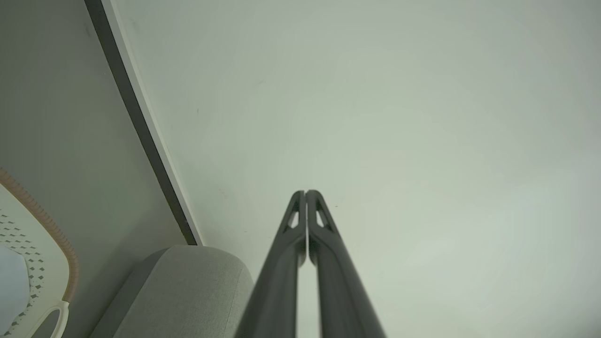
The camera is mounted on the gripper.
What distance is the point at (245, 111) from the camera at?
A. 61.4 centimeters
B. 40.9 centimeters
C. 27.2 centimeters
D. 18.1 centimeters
A
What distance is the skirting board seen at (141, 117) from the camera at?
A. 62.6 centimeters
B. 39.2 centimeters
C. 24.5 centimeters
A
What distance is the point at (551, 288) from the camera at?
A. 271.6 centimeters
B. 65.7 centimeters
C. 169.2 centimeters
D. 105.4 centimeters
D
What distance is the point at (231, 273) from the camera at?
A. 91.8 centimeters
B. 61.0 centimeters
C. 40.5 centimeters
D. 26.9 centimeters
B
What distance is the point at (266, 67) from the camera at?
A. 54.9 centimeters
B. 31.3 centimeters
A
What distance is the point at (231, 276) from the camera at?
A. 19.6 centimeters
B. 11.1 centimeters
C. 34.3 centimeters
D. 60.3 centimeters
D
